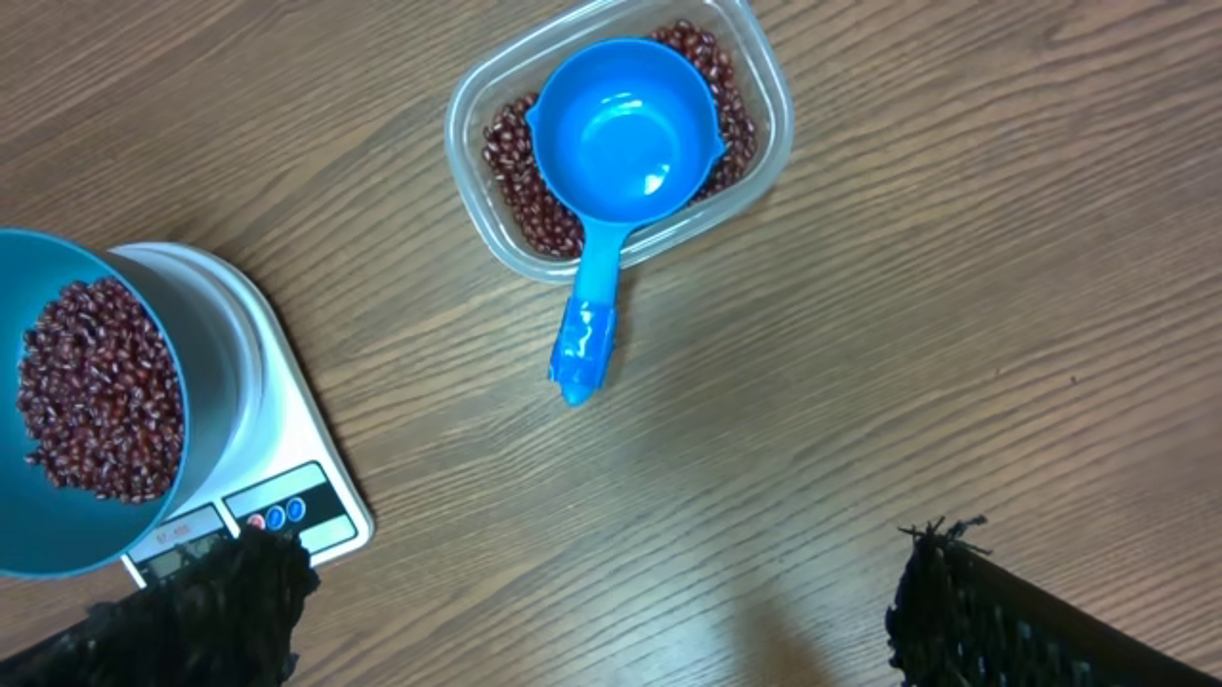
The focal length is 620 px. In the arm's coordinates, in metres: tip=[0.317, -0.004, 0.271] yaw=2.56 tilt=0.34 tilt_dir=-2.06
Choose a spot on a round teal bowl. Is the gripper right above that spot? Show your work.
Round teal bowl: at (69, 531)
Spot straight below the gripper: (624, 356)
Gap right in the image: about -0.292 m
Gap up in the image: about -0.089 m
Image right, in the arm's axes = (cos(yaw), sin(yaw)) = (cos(2.56), sin(2.56)) = (-0.836, 0.549)
Image up, in the arm's axes = (-sin(yaw), cos(yaw)) = (-0.549, -0.836)
Move = gap right * image right + gap up * image up = -0.292 * (-0.836, 0.549) + (-0.089) * (-0.549, -0.836) = (0.293, -0.086) m
Target = tip + move = (0.317, -0.004) + (0.293, -0.086) = (0.610, -0.090) m
Distance to move = sqrt(0.293^2 + (-0.086)^2) = 0.305 m
Lined up (within 0.02 m)? 0.305 >= 0.02, so no
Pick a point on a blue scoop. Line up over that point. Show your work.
Blue scoop: at (625, 136)
Spot straight below the gripper: (624, 356)
Gap right in the image: about 0.000 m
Gap up in the image: about 0.121 m
Image right, in the arm's axes = (cos(yaw), sin(yaw)) = (cos(2.56), sin(2.56)) = (-0.836, 0.549)
Image up, in the arm's axes = (-sin(yaw), cos(yaw)) = (-0.549, -0.836)
Move = gap right * image right + gap up * image up = 0.000 * (-0.836, 0.549) + 0.121 * (-0.549, -0.836) = (-0.066, -0.101) m
Target = tip + move = (0.317, -0.004) + (-0.066, -0.101) = (0.251, -0.105) m
Distance to move = sqrt((-0.066)^2 + (-0.101)^2) = 0.121 m
Lined up before moving (within 0.02 m)? 0.121 >= 0.02, so no
